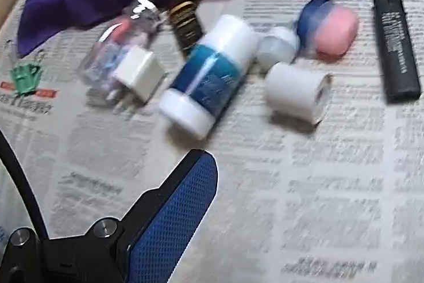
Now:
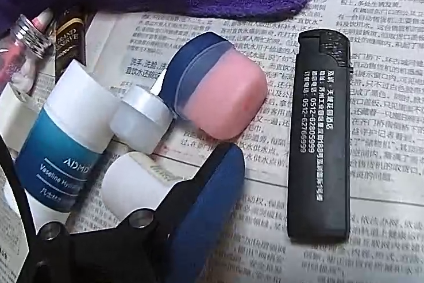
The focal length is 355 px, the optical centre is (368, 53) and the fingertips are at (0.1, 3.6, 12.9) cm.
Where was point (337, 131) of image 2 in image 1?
[407, 41]
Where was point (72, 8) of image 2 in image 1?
out of view
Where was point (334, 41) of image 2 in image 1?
out of view
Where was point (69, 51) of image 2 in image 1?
[188, 23]
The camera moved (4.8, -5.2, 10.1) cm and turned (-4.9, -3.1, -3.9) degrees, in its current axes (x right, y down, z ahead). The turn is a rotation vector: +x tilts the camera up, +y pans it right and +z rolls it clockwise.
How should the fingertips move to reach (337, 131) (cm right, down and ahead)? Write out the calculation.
Same point in image 1: (407, 41)
Lens distortion: small
Corrected for the turn = (407, 41) rotated by (4.9, 3.1, 3.9) degrees = (429, 14)
Parallax in y = 14 − 131 = -117 px
Pixels from centre = 14 − 53 = -39 px
Depth = (focal length × move down − pixels from centre × move ahead) ÷ parallax = (355 × (-5.2) − (-39) × 10.1) ÷ (-117) = (-1846 − (-393.9)) ÷ (-117) = -1452.1 ÷ (-117) = 12.4 cm
Right of the camera = (x − centre x) × depth ÷ focal length = (337 − 368) × 12.4 ÷ 355 = -1.1 cm
Down from the camera = (y − centre y) × depth ÷ focal length = (131 − 53) × 12.4 ÷ 355 = 2.7 cm
Offset = (right, down, depth) − fingertips = (-1.1, 2.7, 12.4) − (0.1, 3.6, 12.9) = (-1.2, -0.9, -0.5) cm
Between the fingers? yes
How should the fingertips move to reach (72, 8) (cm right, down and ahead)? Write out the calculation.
Same point in image 1: out of view, so can't triangulate
Estimated depth ≈ 16.2 cm
Right of the camera ≈ -18.5 cm
Down from the camera ≈ -2.8 cm
Offset = (right, down, depth) − fingertips = (-18.5, -2.8, 16.2) − (0.1, 3.6, 12.9) = (-18.6, -6.4, 3.3) cm
Between the fingers? no
